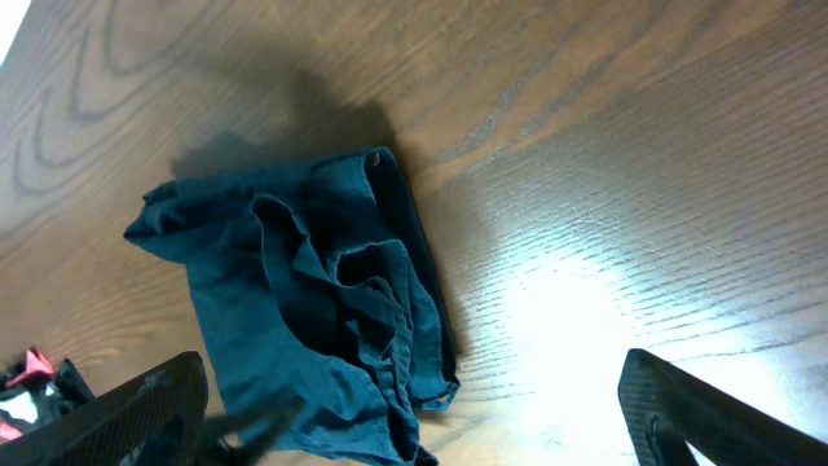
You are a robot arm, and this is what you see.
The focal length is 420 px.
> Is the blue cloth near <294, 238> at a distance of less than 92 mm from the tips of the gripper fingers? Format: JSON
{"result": false}
